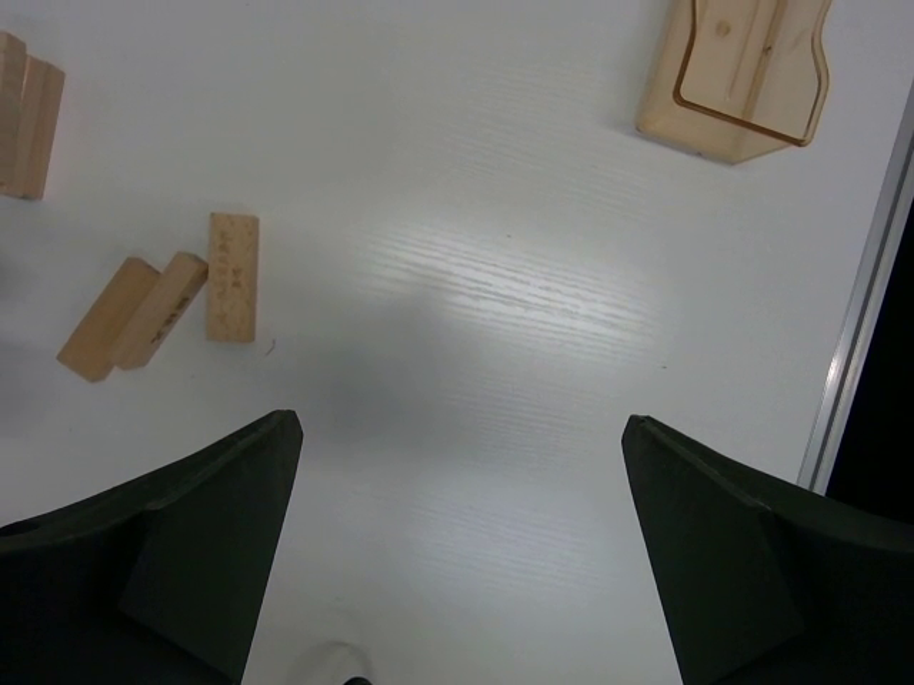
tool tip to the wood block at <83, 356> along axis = 130 mm
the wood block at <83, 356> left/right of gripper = Left
